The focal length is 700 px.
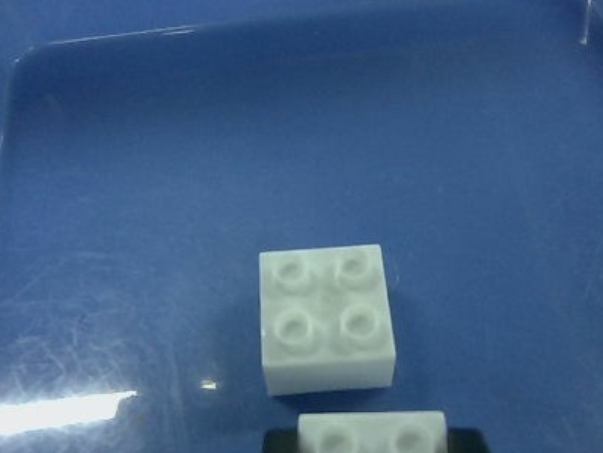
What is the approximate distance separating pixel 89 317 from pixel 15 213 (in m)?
0.047

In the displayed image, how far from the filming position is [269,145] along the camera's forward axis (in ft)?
0.746

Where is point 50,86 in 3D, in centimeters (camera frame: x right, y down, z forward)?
(-8.8, -4.9, 24.8)

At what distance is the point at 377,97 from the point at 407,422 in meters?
0.126

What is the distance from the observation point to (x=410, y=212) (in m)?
0.210

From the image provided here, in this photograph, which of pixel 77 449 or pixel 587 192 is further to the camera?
pixel 587 192

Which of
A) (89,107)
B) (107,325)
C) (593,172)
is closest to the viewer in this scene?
(107,325)

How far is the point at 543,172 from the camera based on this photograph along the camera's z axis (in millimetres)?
215

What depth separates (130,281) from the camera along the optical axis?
0.661 feet

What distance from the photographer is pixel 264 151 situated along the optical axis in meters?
0.226

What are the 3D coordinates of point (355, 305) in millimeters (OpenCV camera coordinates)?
(13, 19, 168)

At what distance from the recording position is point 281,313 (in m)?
0.170

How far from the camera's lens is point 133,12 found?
0.254 metres

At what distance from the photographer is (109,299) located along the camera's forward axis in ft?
0.651

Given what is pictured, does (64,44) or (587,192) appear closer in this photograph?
(587,192)

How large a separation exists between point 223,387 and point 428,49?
0.141m

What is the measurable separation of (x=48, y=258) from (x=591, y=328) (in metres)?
0.155

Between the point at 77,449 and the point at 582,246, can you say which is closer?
the point at 77,449

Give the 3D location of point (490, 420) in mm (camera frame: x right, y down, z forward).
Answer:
(47, 48, 173)

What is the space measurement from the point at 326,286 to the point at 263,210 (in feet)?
0.152

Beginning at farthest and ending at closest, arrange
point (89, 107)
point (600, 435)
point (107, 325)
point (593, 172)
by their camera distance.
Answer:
point (89, 107), point (593, 172), point (107, 325), point (600, 435)

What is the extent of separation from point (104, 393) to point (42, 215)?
0.064m

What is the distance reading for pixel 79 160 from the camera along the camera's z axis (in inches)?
8.98
